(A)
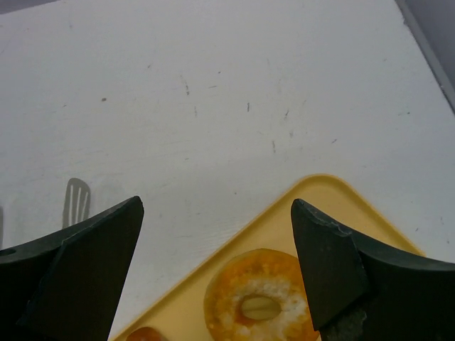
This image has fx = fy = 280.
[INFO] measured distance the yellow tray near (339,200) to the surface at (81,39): 0.419 metres
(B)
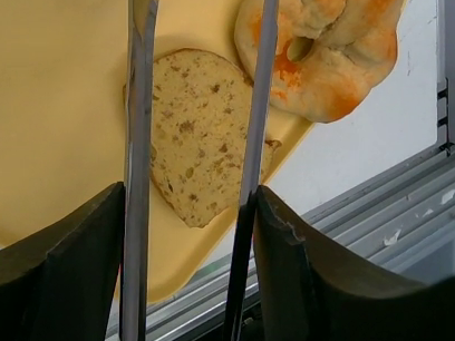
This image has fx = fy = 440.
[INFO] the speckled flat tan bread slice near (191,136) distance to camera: 0.261 metres
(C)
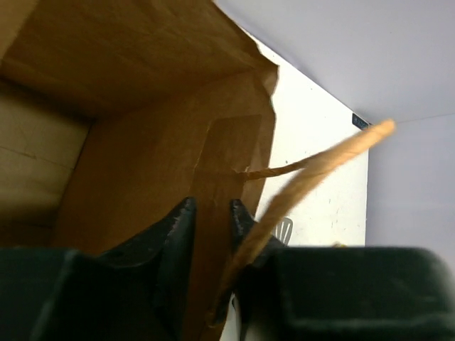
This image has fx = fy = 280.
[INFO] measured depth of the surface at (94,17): 0.172 metres
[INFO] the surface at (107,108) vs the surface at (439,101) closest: The surface at (107,108)
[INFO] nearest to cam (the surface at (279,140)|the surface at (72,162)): The surface at (72,162)
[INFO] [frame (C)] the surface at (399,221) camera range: 0.788 metres
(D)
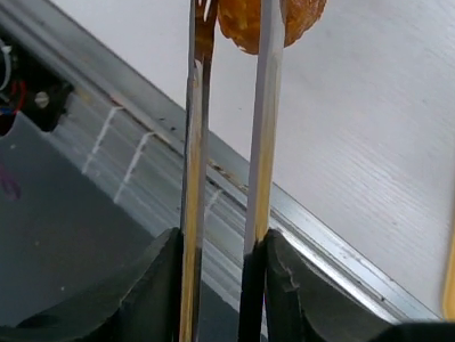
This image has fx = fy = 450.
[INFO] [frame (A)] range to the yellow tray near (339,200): 0.267 metres
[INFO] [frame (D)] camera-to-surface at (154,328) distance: 0.100 metres
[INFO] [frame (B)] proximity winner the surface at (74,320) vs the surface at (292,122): The surface at (74,320)
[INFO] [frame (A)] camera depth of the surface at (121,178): 0.316 metres
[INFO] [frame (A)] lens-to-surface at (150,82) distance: 0.359 metres
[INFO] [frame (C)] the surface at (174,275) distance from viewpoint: 0.095 metres
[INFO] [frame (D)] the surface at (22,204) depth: 0.584 metres
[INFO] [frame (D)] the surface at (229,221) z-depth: 0.449 metres
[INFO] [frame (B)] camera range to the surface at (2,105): 0.226 metres
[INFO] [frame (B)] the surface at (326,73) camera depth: 0.278 metres
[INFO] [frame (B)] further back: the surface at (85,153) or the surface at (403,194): The surface at (403,194)
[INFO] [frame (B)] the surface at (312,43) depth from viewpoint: 0.306 metres
